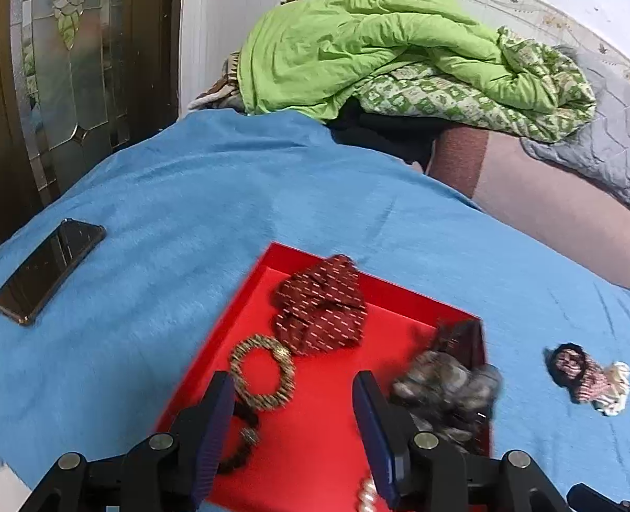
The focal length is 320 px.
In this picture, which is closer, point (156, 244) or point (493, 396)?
point (493, 396)

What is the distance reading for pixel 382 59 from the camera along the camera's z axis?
602 millimetres

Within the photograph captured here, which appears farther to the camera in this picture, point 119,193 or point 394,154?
point 394,154

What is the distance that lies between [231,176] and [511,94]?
574 millimetres

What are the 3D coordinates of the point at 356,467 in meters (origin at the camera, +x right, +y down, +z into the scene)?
(0.032, 0.147, 0.191)

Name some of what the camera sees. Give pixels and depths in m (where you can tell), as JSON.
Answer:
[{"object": "phone", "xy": [48, 271], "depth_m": 0.261}, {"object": "grey-brown fabric scrunchie", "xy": [446, 391], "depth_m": 0.201}, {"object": "blue blanket", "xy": [192, 198], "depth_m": 0.407}, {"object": "leopard-print hair tie", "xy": [263, 373]}, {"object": "green quilt", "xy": [376, 51], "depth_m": 0.591}, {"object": "grey pillow", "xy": [627, 156]}]

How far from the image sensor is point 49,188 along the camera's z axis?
2.027ft

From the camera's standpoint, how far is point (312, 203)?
17.82 inches

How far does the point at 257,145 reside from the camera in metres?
0.558

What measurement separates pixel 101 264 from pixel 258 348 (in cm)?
20.0

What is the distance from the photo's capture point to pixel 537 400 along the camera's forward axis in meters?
0.265

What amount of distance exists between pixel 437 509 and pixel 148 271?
1.056 feet

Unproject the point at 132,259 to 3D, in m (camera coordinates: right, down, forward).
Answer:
(-0.195, -0.001, 0.307)

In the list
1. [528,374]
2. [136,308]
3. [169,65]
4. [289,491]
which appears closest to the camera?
[289,491]

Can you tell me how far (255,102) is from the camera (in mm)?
657

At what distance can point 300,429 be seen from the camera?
0.681ft

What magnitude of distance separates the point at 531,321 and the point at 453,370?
0.820ft

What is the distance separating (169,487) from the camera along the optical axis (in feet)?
0.185
